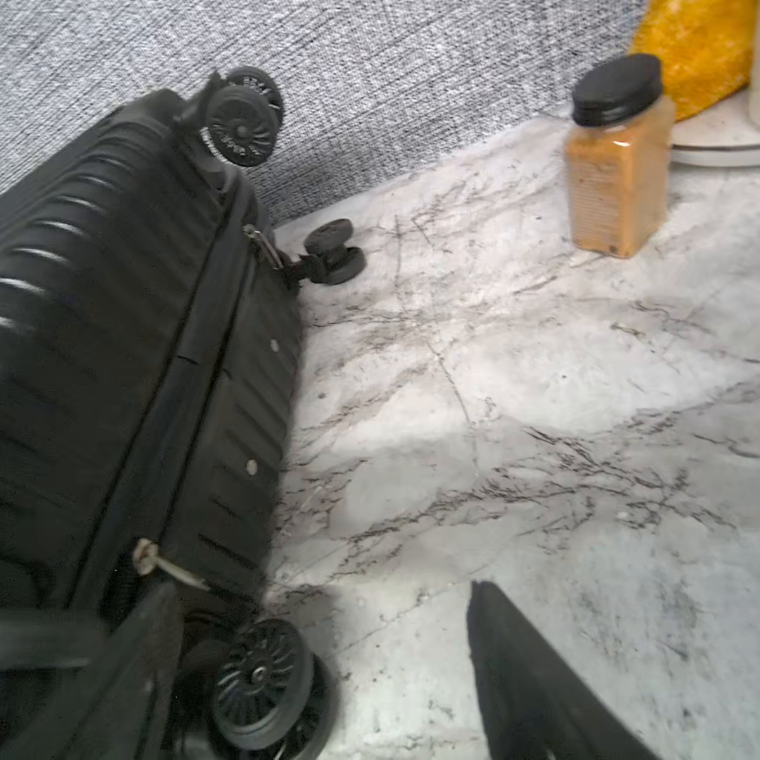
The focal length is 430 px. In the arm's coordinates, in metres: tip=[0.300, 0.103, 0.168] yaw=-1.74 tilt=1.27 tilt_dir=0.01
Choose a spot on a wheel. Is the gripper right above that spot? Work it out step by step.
Wheel: at (258, 677)
Spot straight below the gripper: (493, 712)
Error right in the picture: about -0.101 m
Error up in the picture: about 0.012 m
Picture right, in the arm's axes = (cos(yaw), sin(yaw)) = (cos(-1.74), sin(-1.74)) = (-0.168, -0.986)
Picture up, in the arm's axes = (-sin(yaw), cos(yaw)) = (0.986, -0.168)
Move = error right * picture right + error up * picture up = -0.101 * (-0.168, -0.986) + 0.012 * (0.986, -0.168) = (0.029, 0.098) m
Goal = tip + move = (0.300, 0.103) + (0.029, 0.098) = (0.329, 0.201) m
Length of the move = sqrt(0.029^2 + 0.098^2) = 0.102 m
Lined up (within 0.02 m)? 0.102 >= 0.02, so no
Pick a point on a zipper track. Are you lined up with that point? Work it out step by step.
Zipper track: at (187, 368)
Spot straight below the gripper: (493, 712)
Error right in the picture: about -0.106 m
Error up in the picture: about 0.137 m
Picture right, in the arm's axes = (cos(yaw), sin(yaw)) = (cos(-1.74), sin(-1.74)) = (-0.168, -0.986)
Picture up, in the arm's axes = (-sin(yaw), cos(yaw)) = (0.986, -0.168)
Move = error right * picture right + error up * picture up = -0.106 * (-0.168, -0.986) + 0.137 * (0.986, -0.168) = (0.153, 0.081) m
Goal = tip + move = (0.300, 0.103) + (0.153, 0.081) = (0.453, 0.184) m
Length of the move = sqrt(0.153^2 + 0.081^2) = 0.173 m
Lined up (within 0.02 m)? 0.173 >= 0.02, so no
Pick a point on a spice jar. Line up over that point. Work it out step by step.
Spice jar: at (616, 171)
Spot straight below the gripper: (493, 712)
Error right in the picture: about 0.146 m
Error up in the picture: about 0.222 m
Picture right, in the arm's axes = (cos(yaw), sin(yaw)) = (cos(-1.74), sin(-1.74)) = (-0.168, -0.986)
Picture up, in the arm's axes = (-sin(yaw), cos(yaw)) = (0.986, -0.168)
Move = error right * picture right + error up * picture up = 0.146 * (-0.168, -0.986) + 0.222 * (0.986, -0.168) = (0.194, -0.181) m
Goal = tip + move = (0.300, 0.103) + (0.194, -0.181) = (0.494, -0.078) m
Length of the move = sqrt(0.194^2 + (-0.181)^2) = 0.265 m
Lined up before moving (within 0.02 m)? 0.265 >= 0.02, so no
